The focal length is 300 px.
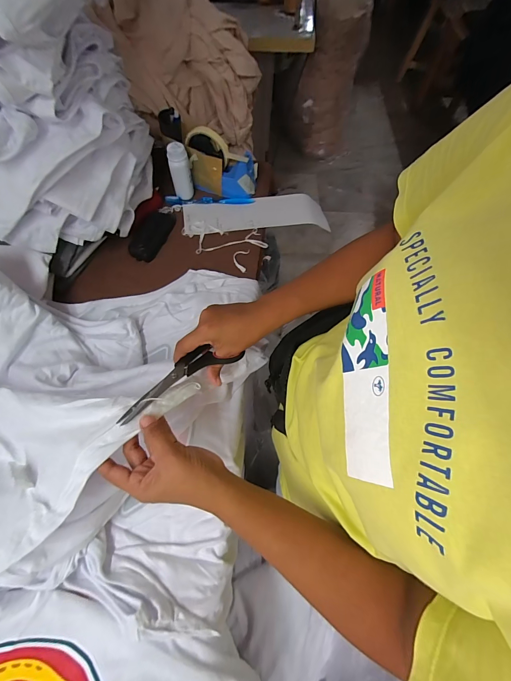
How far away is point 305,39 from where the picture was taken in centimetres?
101.5

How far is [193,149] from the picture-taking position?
0.564 metres

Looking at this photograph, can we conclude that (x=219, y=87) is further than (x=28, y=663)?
Yes

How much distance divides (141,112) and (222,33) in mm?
242

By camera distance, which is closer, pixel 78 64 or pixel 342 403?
pixel 342 403

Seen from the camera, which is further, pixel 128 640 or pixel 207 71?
pixel 207 71

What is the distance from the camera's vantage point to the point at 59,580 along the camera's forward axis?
1.136 feet

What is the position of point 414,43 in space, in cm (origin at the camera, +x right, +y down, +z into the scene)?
(92.6, -173.6, 176.7)

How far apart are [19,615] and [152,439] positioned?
0.888ft

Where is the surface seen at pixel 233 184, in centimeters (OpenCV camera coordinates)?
(-4.4, -31.6, 60.5)

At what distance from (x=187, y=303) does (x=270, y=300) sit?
7.73 inches

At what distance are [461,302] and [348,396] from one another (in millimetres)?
96

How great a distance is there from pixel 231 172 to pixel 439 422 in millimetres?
587

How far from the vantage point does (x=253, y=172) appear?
23.77 inches

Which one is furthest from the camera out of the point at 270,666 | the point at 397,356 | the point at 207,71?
the point at 207,71

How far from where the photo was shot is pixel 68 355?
1.434 ft

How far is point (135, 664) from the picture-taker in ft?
1.046

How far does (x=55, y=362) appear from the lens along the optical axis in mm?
416

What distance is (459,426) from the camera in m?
0.159

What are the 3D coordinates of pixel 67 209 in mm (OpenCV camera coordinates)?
(-279, -194, 441)

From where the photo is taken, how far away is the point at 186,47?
1.860ft

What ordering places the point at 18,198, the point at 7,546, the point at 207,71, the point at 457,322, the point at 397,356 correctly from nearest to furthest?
the point at 457,322 < the point at 397,356 < the point at 7,546 < the point at 18,198 < the point at 207,71

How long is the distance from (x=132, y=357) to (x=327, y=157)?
70.93 inches
